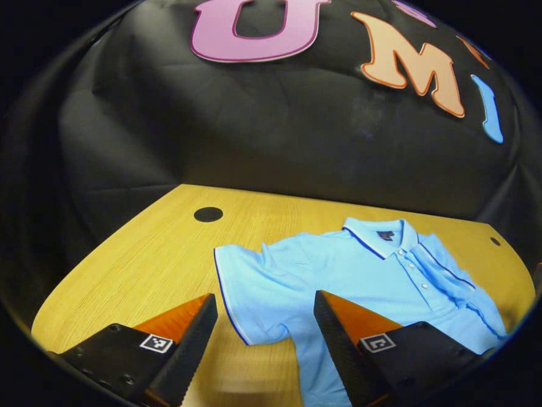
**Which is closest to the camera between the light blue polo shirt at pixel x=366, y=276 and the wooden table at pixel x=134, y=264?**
The wooden table is closer to the camera.

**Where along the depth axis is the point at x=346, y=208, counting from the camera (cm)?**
Somewhere near 43.9 cm.

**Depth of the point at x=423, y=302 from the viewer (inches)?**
Close to 6.9 in.

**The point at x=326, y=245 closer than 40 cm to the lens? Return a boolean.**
true

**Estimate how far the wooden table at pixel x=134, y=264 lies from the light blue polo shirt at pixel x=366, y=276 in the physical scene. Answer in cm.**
About 31.3 cm.

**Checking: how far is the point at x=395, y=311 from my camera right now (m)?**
Approximately 0.168 m.

